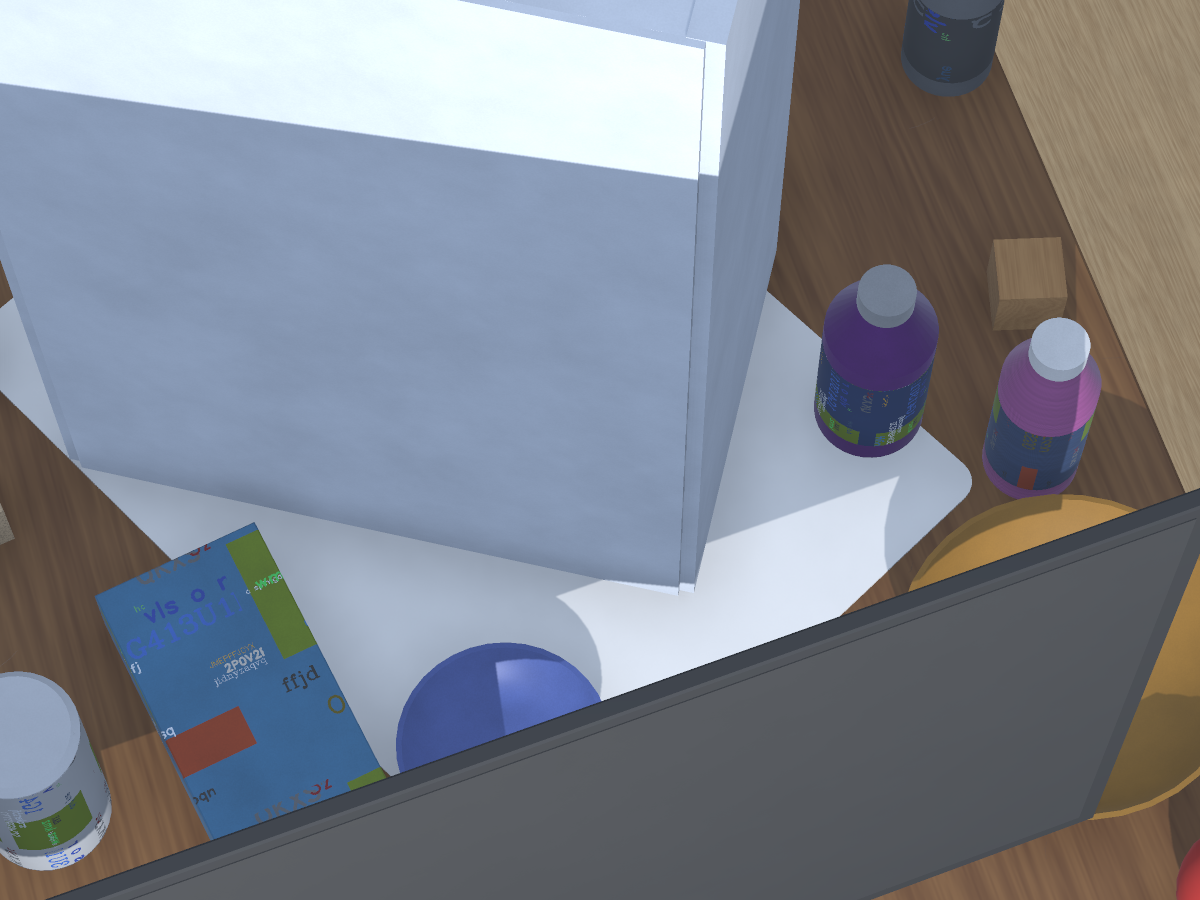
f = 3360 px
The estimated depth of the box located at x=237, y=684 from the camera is 6 ft.
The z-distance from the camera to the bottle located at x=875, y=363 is 6 ft.
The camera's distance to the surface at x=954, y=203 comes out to 6 ft.
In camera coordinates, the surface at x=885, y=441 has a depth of 6 ft.
